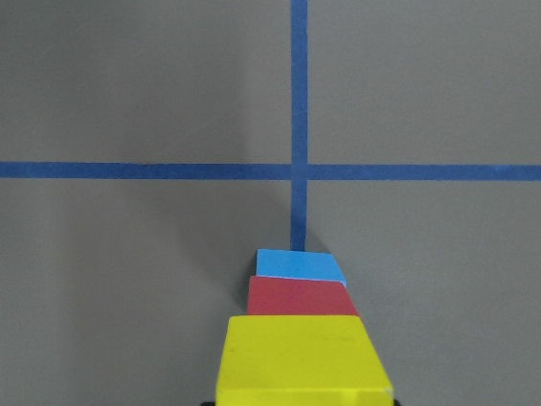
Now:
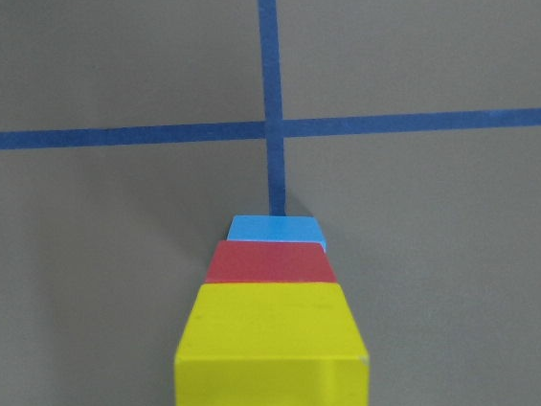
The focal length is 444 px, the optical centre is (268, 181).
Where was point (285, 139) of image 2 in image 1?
[309, 181]
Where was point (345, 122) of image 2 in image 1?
[364, 168]
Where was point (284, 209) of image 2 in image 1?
[304, 245]
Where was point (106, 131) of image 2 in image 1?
[145, 166]
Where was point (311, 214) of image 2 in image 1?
[328, 250]
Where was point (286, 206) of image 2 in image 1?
[306, 242]
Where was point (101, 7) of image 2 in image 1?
[147, 54]
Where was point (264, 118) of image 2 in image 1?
[290, 161]
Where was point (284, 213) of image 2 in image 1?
[304, 248]
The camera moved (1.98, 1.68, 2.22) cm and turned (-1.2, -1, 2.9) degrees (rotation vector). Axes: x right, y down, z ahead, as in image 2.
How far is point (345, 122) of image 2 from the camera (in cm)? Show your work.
Match in image 1: (364, 168)
Lens distortion: small
Without the rotation = (364, 168) rotated by (1.2, 1, -2.9) degrees = (371, 154)
Shift in y = 154 - 122 = 32 px
Pixels from centre = 154 - 181 = -27 px
Depth = (focal length * move down - pixels from centre * move ahead) / shift = (444 * 1.68 - (-27) * 2.22) / 32 = (745.92 - (-59.94)) / 32 = 805.86 / 32 = 25.2 cm
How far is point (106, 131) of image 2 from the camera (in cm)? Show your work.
Match in image 1: (145, 166)
Lens distortion: small
Without the rotation = (145, 166) rotated by (1.2, 1, -2.9) degrees = (152, 163)
Shift in x = 152 - 106 = 46 px
Pixels from centre = 152 - 268 = -116 px
Depth = (focal length * move right - pixels from centre * move ahead) / shift = (444 * 1.98 - (-116) * 2.22) / 46 = (879.12 - (-257.52)) / 46 = 1136.64 / 46 = 24.7 cm
